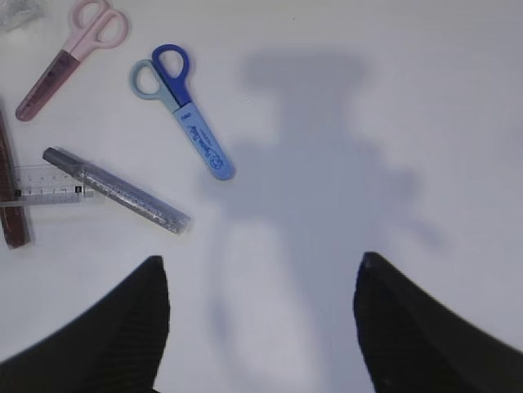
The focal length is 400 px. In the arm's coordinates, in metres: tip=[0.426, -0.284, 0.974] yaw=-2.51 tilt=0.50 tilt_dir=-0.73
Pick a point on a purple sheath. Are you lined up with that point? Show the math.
Purple sheath: pixel (69, 57)
Going straight down, the gripper lands at: (282, 227)
Offset right in the picture ≈ -0.177 m
Offset up in the picture ≈ 0.143 m
Picture right, in the arm's axes = (cos(yaw), sin(yaw)) = (cos(-2.51), sin(-2.51)) = (-0.807, -0.590)
Picture up, in the arm's axes = (-sin(yaw), cos(yaw)) = (0.590, -0.807)
Move = offset right · picture right + offset up · picture up = -0.177 · (-0.807, -0.590) + 0.143 · (0.590, -0.807) = (0.227, -0.011) m
New position = tip + move = (0.426, -0.284) + (0.227, -0.011) = (0.653, -0.295) m
Distance to move = √(0.227² + (-0.011)²) = 0.227 m
Lined up (within 0.02 m)? 0.227 ≥ 0.02, so no
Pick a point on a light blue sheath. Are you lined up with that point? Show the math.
Light blue sheath: pixel (184, 110)
Going straight down, the gripper lands at: (282, 227)
Offset right in the picture ≈ -0.077 m
Offset up in the picture ≈ 0.093 m
Picture right, in the arm's axes = (cos(yaw), sin(yaw)) = (cos(-2.51), sin(-2.51)) = (-0.807, -0.590)
Picture up, in the arm's axes = (-sin(yaw), cos(yaw)) = (0.590, -0.807)
Move = offset right · picture right + offset up · picture up = -0.077 · (-0.807, -0.590) + 0.093 · (0.590, -0.807) = (0.117, -0.030) m
New position = tip + move = (0.426, -0.284) + (0.117, -0.030) = (0.543, -0.314) m
Distance to move = √(0.117² + (-0.030)²) = 0.121 m
Lined up (within 0.02 m)? 0.121 ≥ 0.02, so no
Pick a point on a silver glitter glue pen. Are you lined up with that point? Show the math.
Silver glitter glue pen: pixel (114, 190)
Going straight down, the gripper lands at: (282, 227)
Offset right in the picture ≈ -0.131 m
Offset up in the picture ≈ 0.030 m
Picture right, in the arm's axes = (cos(yaw), sin(yaw)) = (cos(-2.51), sin(-2.51)) = (-0.807, -0.590)
Picture up, in the arm's axes = (-sin(yaw), cos(yaw)) = (0.590, -0.807)
Move = offset right · picture right + offset up · picture up = -0.131 · (-0.807, -0.590) + 0.030 · (0.590, -0.807) = (0.123, 0.053) m
New position = tip + move = (0.426, -0.284) + (0.123, 0.053) = (0.549, -0.231) m
Distance to move = √(0.123² + 0.053²) = 0.134 m
Lined up (within 0.02 m)? 0.134 ≥ 0.02, so no
